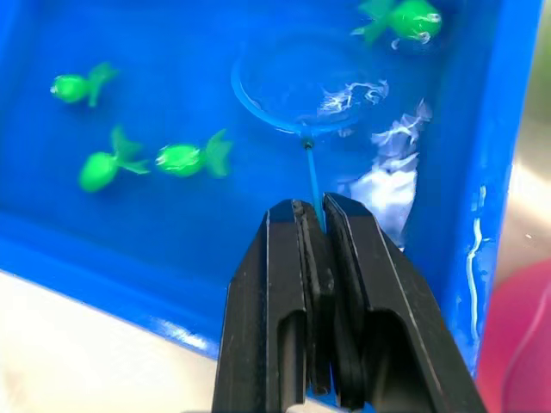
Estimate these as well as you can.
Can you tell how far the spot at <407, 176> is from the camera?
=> about 14.4 centimetres
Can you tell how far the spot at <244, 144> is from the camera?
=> about 15.6 centimetres
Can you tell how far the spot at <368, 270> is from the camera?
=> about 6.1 centimetres
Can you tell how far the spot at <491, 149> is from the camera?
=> about 9.6 centimetres
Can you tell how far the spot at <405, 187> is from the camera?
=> about 14.3 centimetres
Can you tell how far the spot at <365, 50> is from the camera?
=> about 16.0 centimetres
